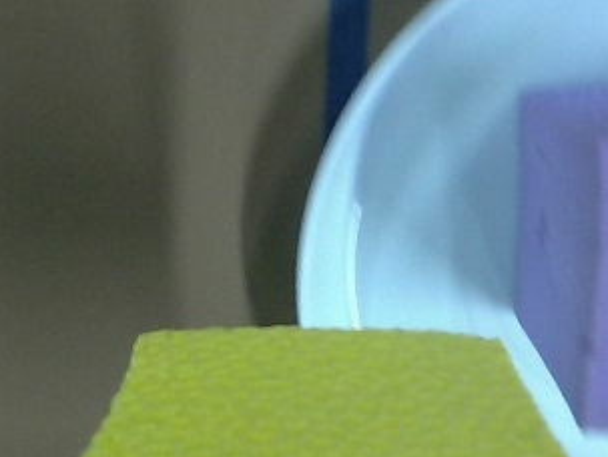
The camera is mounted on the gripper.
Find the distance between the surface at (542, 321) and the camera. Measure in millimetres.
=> 227 mm
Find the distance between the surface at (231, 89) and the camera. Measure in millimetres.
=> 231 mm
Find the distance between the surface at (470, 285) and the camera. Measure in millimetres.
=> 248 mm
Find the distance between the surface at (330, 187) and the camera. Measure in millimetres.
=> 230 mm
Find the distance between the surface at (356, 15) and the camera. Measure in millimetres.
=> 227 mm
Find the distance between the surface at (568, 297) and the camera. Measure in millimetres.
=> 208 mm
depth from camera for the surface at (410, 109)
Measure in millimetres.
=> 229 mm
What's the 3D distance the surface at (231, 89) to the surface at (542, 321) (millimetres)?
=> 94 mm
